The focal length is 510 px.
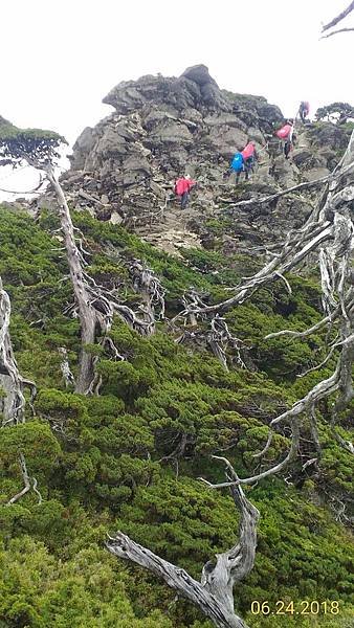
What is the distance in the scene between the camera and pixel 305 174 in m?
27.2

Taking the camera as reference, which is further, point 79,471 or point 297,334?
point 79,471

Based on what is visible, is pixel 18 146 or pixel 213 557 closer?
pixel 213 557

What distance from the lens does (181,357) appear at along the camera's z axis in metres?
10.7

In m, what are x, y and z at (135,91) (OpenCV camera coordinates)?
(-2.56, -13.75, 31.34)

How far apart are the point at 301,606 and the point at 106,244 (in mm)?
12144

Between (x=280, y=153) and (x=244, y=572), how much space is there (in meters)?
27.4

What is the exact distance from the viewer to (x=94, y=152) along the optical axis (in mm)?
27250

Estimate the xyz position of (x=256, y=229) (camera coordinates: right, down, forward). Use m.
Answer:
(3.38, -3.61, 21.69)

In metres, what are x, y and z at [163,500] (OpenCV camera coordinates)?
(-0.17, 2.42, 6.57)

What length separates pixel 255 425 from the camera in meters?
8.48

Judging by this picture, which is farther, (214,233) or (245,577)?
(214,233)

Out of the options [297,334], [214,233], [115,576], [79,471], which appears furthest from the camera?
[214,233]

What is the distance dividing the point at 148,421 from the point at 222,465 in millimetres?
1378

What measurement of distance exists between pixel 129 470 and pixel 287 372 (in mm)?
5946

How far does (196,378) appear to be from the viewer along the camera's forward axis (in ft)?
33.2

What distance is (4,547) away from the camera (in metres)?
5.47

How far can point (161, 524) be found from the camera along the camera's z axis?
20.2ft

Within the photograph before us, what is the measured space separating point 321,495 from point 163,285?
7.53m

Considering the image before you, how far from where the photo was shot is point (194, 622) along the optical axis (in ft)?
17.0

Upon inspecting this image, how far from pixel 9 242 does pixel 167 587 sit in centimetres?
1060

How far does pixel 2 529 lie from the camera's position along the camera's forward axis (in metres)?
5.64

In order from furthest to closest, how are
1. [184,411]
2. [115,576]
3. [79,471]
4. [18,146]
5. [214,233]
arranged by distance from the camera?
[214,233], [18,146], [184,411], [79,471], [115,576]
